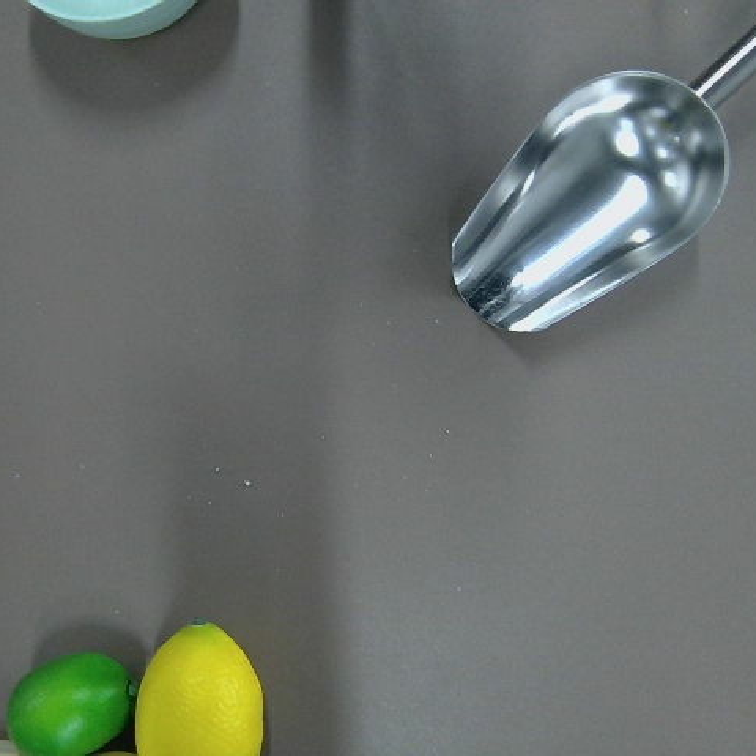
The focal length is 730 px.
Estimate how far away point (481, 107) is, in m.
0.426
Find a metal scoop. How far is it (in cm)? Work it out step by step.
Pixel: (616, 180)
Edge pixels: (590, 82), (689, 238)
Span in pixels = √((689 − 590)² + (238 − 82)²) = 185 px
True span ≈ 9.6 cm
Depth = focal length × true span / span in pixels = 730 × 9.6 / 185 = 37.9 cm
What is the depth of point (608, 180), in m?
0.386
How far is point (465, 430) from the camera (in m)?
0.412
